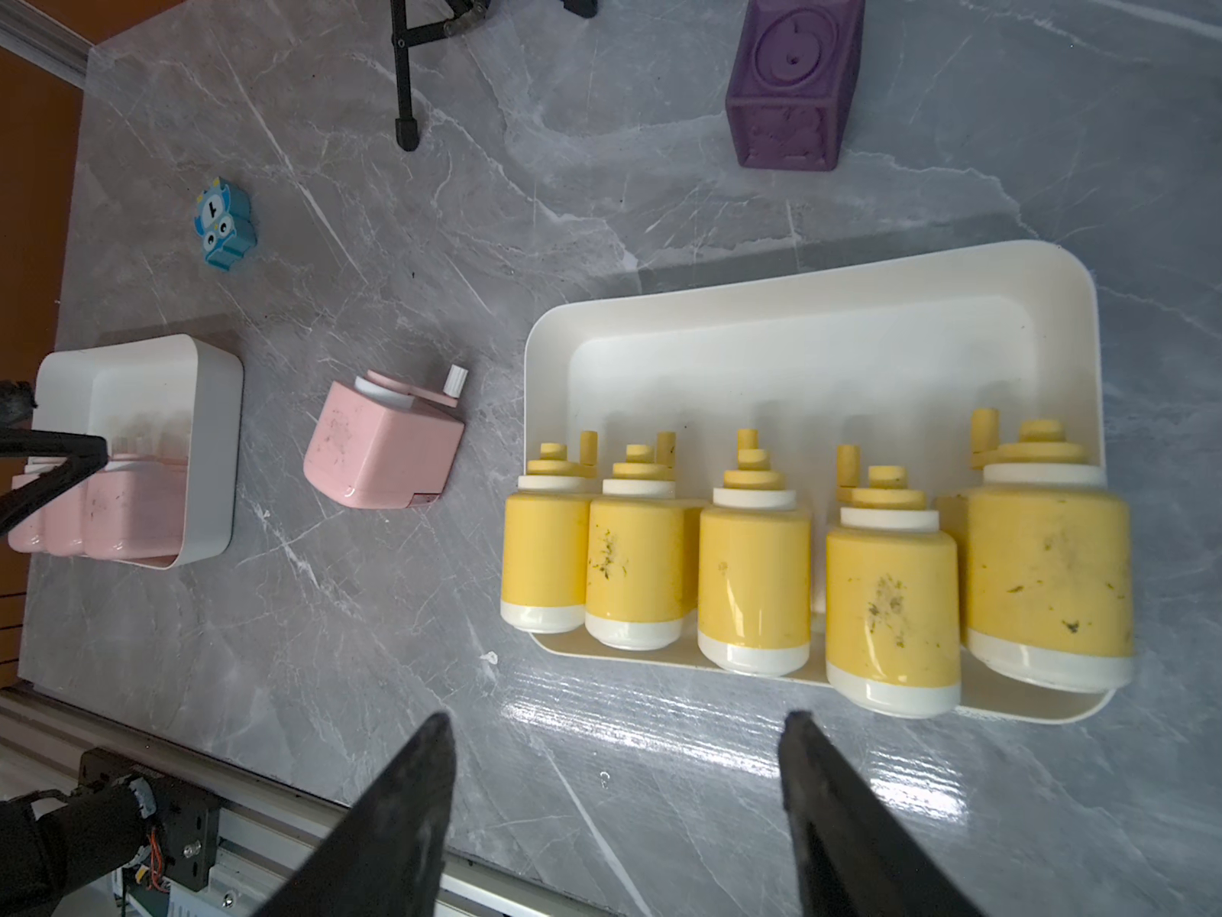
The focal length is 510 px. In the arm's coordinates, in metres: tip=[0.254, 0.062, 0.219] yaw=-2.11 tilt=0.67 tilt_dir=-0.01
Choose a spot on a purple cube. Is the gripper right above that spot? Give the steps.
Purple cube: at (793, 87)
Spot straight below the gripper: (732, 616)
Gap right in the image ≈ 0.027 m
Gap up in the image ≈ 0.229 m
Image right, in the arm's axes = (cos(yaw), sin(yaw)) = (cos(-2.11), sin(-2.11)) = (-0.513, -0.858)
Image up, in the arm's axes = (-sin(yaw), cos(yaw)) = (0.858, -0.513)
Move = gap right · image right + gap up · image up = 0.027 · (-0.513, -0.858) + 0.229 · (0.858, -0.513) = (0.183, -0.141) m
Target = tip + move = (0.254, 0.062) + (0.183, -0.141) = (0.437, -0.079) m
Distance to move = √(0.183² + (-0.141)²) = 0.231 m
Lined up (within 0.02 m)? 0.231 ≥ 0.02, so no
